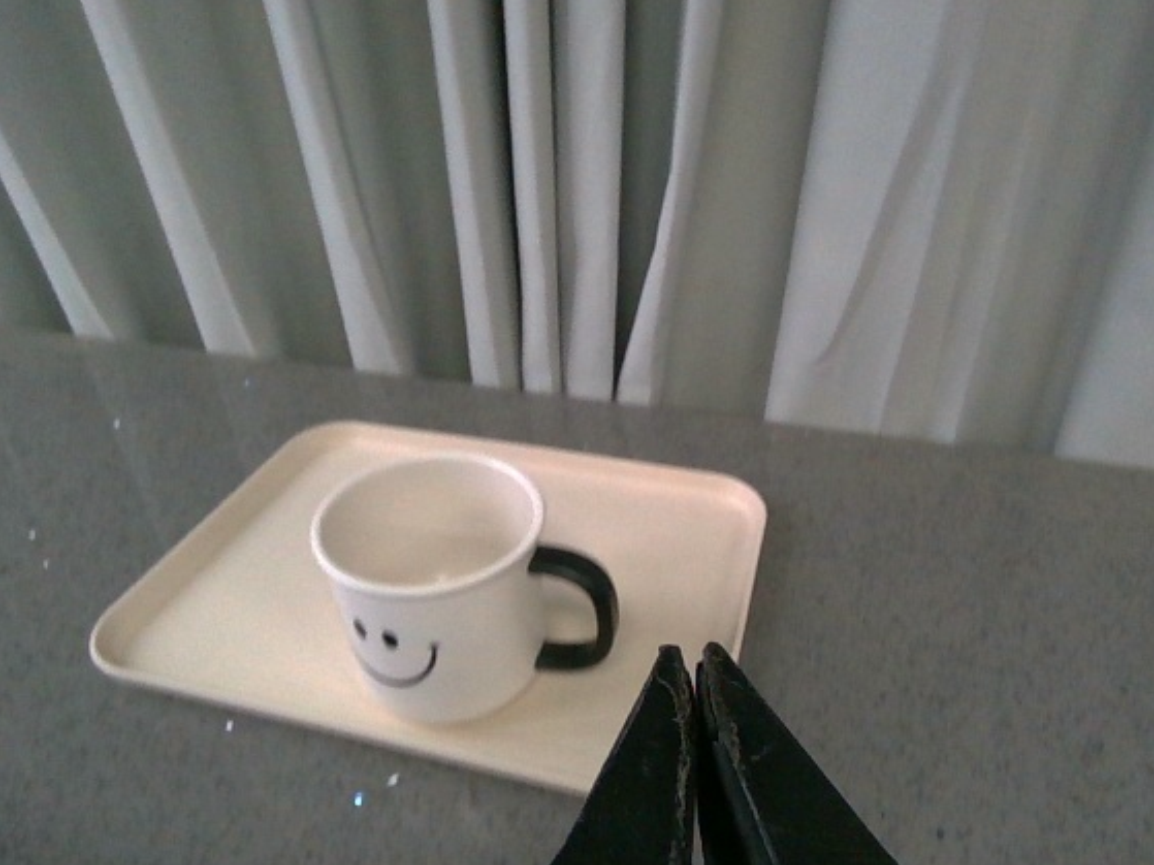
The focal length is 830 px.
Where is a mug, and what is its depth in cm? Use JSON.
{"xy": [430, 556], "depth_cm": 39.2}
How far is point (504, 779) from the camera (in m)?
0.341
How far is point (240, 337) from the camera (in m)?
0.654
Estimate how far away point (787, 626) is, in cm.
41.2
